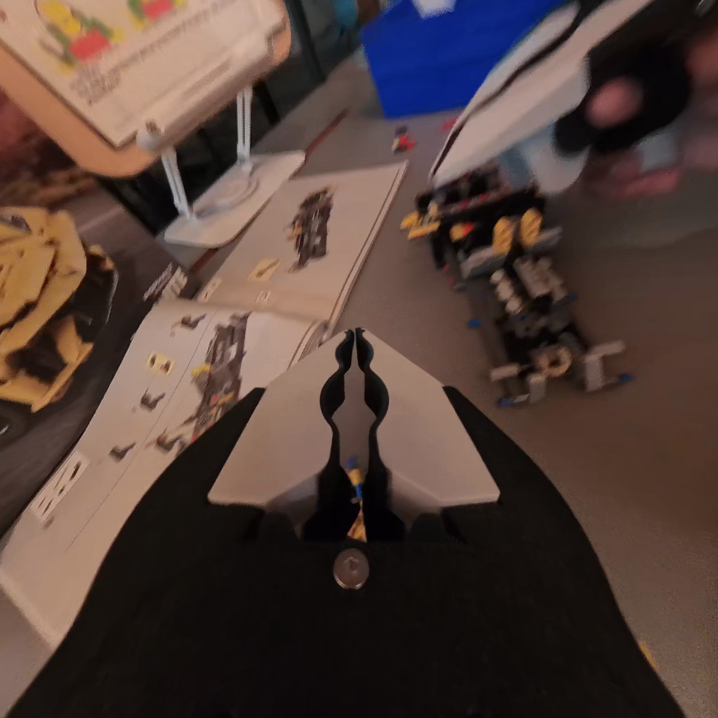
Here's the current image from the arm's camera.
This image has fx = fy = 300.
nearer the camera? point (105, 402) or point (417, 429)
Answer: Point (417, 429), I think.
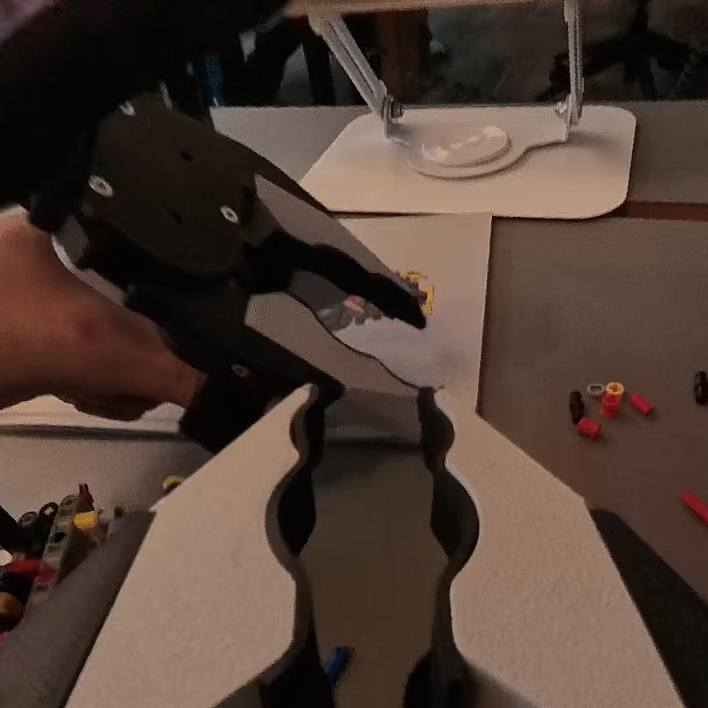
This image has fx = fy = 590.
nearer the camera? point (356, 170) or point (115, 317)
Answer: Point (115, 317), I think.
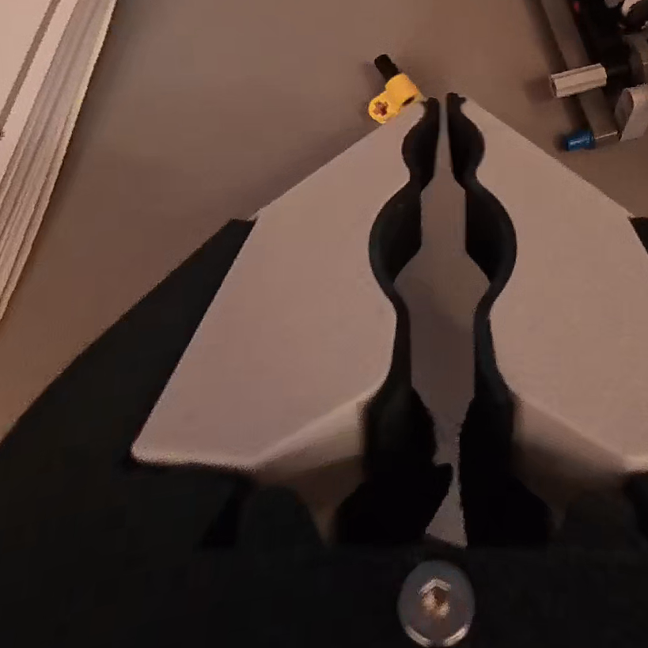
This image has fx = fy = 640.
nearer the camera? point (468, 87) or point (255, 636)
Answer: Point (255, 636), I think.
